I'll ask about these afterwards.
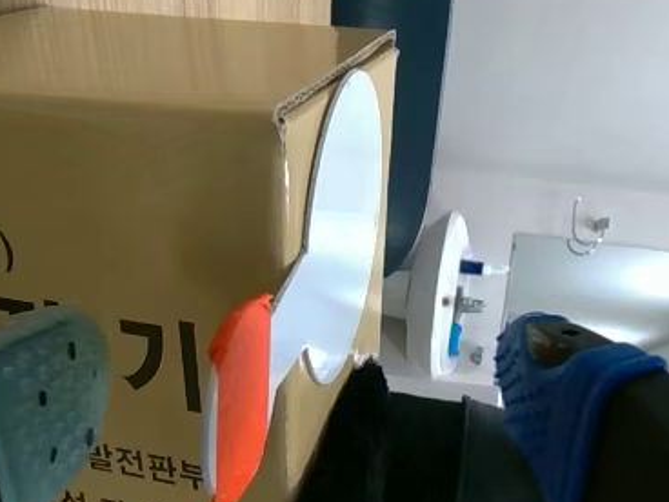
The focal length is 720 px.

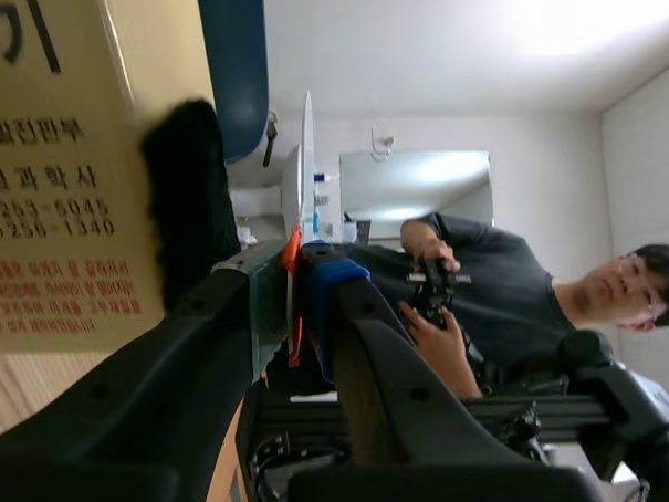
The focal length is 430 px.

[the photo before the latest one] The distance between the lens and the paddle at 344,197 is 15.5 centimetres.
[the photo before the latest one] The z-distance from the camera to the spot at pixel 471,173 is 269.9 centimetres.
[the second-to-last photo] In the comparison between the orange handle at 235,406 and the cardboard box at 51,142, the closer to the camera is the orange handle.
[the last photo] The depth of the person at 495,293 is 100.0 centimetres.
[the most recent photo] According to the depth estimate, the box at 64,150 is 13.9 centimetres from the camera.
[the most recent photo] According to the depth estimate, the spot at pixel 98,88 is 12.9 centimetres from the camera.
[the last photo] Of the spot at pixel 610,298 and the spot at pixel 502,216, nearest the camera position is the spot at pixel 610,298.
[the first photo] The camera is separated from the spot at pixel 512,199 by 263.9 centimetres.
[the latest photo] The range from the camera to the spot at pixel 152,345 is 7.2 centimetres.
